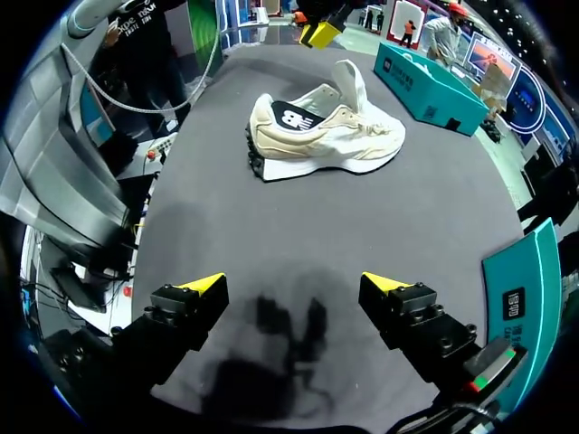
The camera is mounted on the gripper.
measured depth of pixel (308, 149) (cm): 25.1
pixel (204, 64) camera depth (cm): 214.6
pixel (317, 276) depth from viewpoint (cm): 22.7
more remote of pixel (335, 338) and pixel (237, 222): pixel (237, 222)
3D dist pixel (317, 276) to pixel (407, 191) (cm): 21.6
